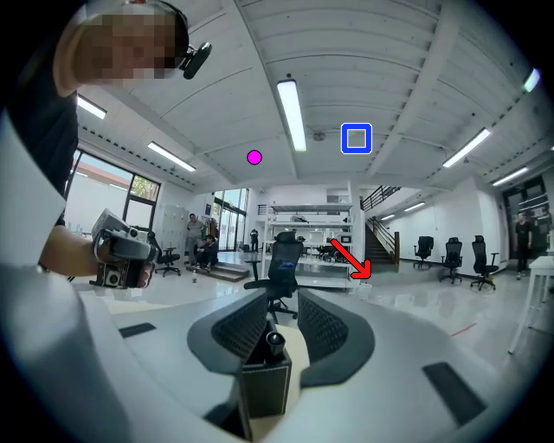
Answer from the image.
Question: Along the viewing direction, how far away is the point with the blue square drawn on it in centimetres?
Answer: 191 centimetres

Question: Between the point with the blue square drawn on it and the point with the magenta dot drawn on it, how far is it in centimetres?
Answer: 214 centimetres

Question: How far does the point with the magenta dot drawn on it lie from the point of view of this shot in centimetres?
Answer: 277 centimetres

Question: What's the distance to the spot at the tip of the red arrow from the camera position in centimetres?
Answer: 314 centimetres

